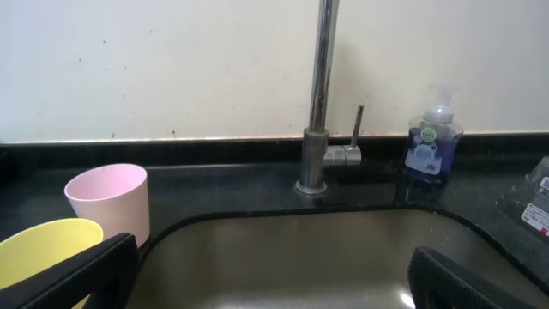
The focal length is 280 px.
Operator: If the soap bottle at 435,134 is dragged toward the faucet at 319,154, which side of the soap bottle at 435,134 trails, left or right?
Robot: right
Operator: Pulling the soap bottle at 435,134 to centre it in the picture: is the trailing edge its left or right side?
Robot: right
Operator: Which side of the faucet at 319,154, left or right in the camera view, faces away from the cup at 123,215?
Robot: right
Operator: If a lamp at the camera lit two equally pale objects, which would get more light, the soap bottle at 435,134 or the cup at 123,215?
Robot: the cup
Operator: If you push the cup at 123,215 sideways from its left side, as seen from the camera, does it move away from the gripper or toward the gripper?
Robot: toward the gripper
